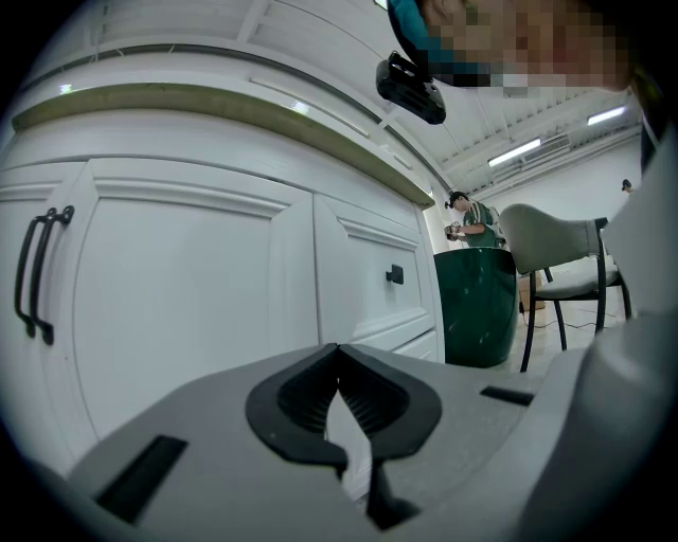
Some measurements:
[request] Checking: how far is point (x=333, y=329) from my camera right now? Roughly is fine.
[reply] 7 inches
[request] Could you estimate how far point (x=374, y=168) is from the camera? Roughly is fine.
[reply] 11 inches
[request] Find the depth of point (x=391, y=158). Roughly is fine.
[reply] 11 inches
[request] How far back from the lens is point (x=475, y=303)? Roughly is fine.
[reply] 26 inches
[request] In this picture, how far from the camera is point (x=225, y=175)? Roughly is fine.
[reply] 5 inches
